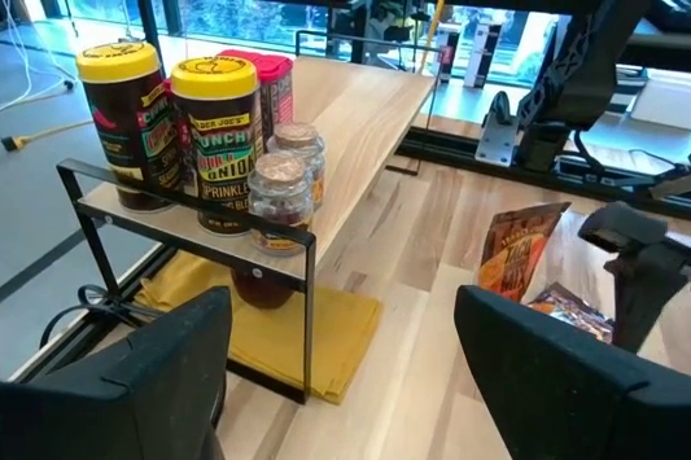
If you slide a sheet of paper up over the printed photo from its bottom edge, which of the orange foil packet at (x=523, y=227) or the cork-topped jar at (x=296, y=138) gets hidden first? the orange foil packet
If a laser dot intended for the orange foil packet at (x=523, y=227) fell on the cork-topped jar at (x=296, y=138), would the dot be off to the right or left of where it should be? left
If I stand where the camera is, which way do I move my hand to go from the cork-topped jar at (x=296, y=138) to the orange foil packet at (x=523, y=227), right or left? right
